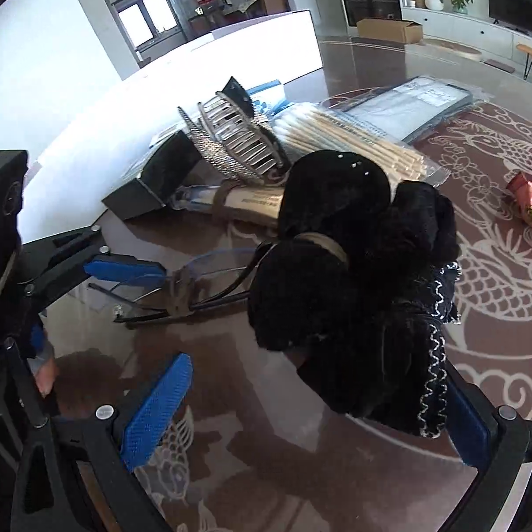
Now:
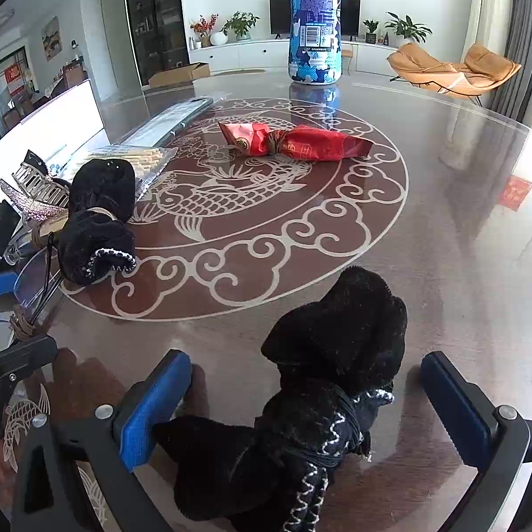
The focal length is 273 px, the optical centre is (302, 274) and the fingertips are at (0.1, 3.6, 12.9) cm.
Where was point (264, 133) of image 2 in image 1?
out of view
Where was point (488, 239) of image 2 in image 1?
out of view
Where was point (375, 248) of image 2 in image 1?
out of view
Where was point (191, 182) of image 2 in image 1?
[462, 232]
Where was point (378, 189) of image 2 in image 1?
out of view
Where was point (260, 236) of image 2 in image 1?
[520, 376]
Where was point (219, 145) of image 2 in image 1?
[491, 180]
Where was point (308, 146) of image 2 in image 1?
out of view
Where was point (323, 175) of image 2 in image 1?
out of view
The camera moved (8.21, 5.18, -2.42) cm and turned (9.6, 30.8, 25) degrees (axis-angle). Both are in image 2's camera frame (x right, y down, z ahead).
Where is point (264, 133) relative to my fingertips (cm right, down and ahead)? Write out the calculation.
In image 1: out of view, so can't triangulate
Depth ≈ 18.8 cm
Right of the camera ≈ -2.9 cm
Down from the camera ≈ -10.9 cm
From the fingertips = (right, down, depth) - fingertips = (-2.9, -10.9, 18.8) - (0.1, 3.6, 12.9) = (-3.0, -14.5, 5.9) cm
Between the fingers? no
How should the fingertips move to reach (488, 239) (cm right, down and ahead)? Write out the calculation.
In image 1: out of view, so can't triangulate
Depth ≈ 15.3 cm
Right of the camera ≈ 12.7 cm
Down from the camera ≈ -2.4 cm
From the fingertips = (right, down, depth) - fingertips = (12.7, -2.4, 15.3) - (0.1, 3.6, 12.9) = (12.6, -6.0, 2.4) cm
Between the fingers? no
